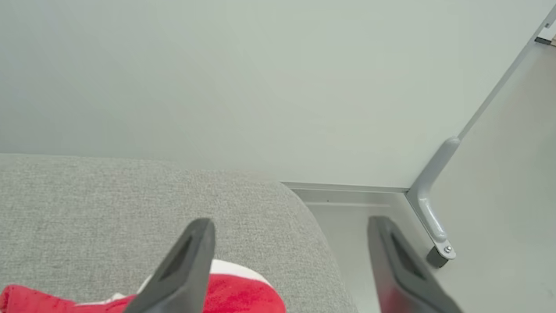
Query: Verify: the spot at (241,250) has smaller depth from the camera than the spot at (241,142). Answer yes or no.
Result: Yes.
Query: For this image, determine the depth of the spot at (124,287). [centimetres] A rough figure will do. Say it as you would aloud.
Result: Twenty-five centimetres.
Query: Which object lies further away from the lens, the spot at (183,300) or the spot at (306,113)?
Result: The spot at (306,113).
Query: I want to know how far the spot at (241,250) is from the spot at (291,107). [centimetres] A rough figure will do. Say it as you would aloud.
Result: Forty-three centimetres.
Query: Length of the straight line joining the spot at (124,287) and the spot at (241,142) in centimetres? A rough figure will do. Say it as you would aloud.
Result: Forty-nine centimetres.
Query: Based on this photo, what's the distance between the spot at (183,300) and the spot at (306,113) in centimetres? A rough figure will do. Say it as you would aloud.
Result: Sixty-five centimetres.
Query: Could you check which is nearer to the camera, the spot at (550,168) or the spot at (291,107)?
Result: The spot at (291,107).
